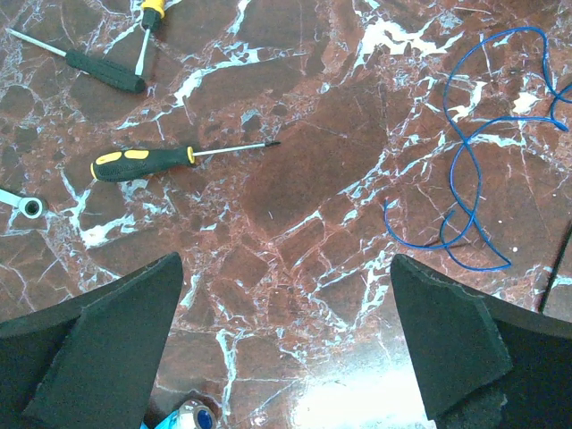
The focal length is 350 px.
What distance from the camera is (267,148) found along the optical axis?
0.988 ft

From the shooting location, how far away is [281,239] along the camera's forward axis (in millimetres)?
294

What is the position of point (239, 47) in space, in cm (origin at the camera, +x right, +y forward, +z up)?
(-4.3, 31.0, 15.0)

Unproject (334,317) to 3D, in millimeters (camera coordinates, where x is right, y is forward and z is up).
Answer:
(39, 285, -83)

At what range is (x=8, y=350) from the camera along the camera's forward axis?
65 mm

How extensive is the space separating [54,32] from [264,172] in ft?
0.793

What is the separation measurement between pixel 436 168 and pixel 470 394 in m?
0.231

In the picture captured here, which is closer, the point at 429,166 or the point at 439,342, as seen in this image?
the point at 439,342

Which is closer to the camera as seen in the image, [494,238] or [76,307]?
[76,307]

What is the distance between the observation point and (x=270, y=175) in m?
0.299

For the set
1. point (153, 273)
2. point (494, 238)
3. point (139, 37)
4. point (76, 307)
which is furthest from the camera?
point (139, 37)

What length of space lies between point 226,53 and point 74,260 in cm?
22.8

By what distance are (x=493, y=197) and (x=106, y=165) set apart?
318 millimetres

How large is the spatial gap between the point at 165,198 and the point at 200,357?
13.8 cm

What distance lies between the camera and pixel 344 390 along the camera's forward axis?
28.0 cm

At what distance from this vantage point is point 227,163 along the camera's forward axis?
302 mm

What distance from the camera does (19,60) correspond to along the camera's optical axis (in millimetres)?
325

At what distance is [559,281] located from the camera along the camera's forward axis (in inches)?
10.81

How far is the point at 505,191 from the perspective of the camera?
0.284 meters

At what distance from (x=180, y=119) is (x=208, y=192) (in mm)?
71

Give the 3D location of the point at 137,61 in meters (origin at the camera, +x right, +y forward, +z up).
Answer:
(-0.137, 0.316, 0.141)

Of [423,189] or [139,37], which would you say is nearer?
[423,189]

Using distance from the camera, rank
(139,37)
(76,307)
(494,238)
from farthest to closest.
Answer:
(139,37) > (494,238) > (76,307)
